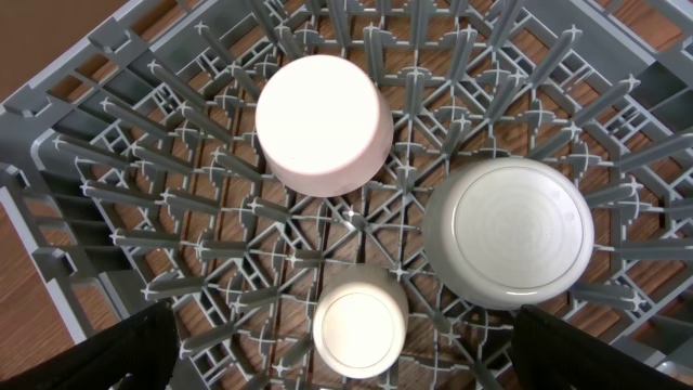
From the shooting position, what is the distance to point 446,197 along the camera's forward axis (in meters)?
0.25

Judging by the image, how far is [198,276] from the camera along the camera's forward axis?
0.34 metres

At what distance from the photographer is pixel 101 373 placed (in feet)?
0.22

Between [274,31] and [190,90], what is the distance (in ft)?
0.34

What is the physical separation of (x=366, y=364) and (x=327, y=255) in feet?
0.43

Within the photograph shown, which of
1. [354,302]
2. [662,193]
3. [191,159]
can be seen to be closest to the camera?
[354,302]

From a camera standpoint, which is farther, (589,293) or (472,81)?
(472,81)

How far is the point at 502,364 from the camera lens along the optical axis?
0.30 metres

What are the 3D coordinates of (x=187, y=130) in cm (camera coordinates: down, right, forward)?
(-6.6, -16.3, 36.6)

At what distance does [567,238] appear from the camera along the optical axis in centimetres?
22.4

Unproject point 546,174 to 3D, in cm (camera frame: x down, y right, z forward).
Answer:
(-1.2, 13.6, 23.4)

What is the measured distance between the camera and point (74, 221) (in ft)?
1.07

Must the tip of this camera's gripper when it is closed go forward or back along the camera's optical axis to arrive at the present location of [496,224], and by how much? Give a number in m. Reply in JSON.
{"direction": "forward", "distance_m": 0.137}

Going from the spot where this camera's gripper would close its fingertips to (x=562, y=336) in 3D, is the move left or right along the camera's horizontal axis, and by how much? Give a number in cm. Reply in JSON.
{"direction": "right", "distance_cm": 4.7}

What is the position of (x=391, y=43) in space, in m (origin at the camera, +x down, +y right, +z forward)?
(-0.146, 0.047, 0.342)

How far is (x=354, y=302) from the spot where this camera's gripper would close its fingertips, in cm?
12.8

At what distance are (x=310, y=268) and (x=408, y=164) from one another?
0.13m

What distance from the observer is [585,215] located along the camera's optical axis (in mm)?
227

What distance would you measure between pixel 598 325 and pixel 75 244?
1.510 ft

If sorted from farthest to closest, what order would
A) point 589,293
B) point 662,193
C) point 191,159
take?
1. point 191,159
2. point 662,193
3. point 589,293

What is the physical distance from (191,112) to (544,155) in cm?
29.6

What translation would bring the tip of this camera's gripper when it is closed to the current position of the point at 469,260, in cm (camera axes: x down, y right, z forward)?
(0.9, 8.3, 13.6)

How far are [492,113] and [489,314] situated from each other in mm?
177

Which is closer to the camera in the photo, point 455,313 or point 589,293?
point 589,293

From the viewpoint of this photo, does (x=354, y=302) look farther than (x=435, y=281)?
No

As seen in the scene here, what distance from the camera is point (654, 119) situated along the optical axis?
299 mm

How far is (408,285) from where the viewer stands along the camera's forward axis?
0.31 meters
